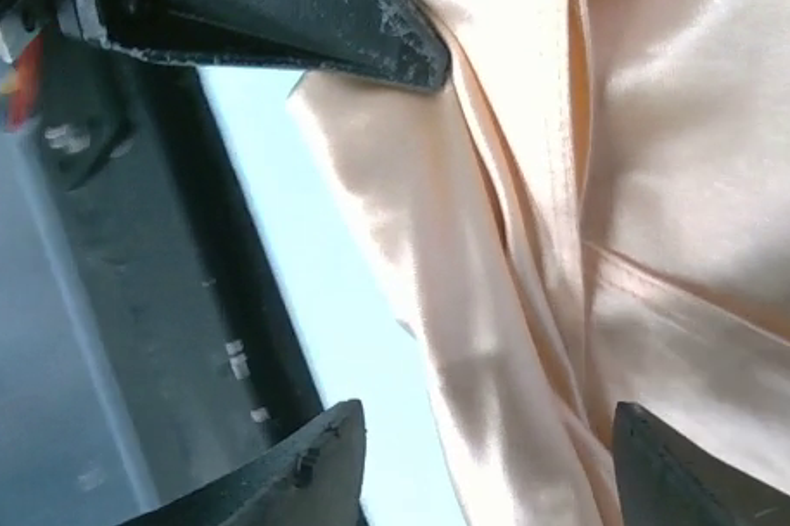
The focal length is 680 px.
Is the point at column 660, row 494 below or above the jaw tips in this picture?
below
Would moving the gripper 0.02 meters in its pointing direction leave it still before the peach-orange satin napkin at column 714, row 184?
yes
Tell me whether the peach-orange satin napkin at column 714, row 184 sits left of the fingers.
no
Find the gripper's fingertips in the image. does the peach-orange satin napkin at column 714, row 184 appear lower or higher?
higher
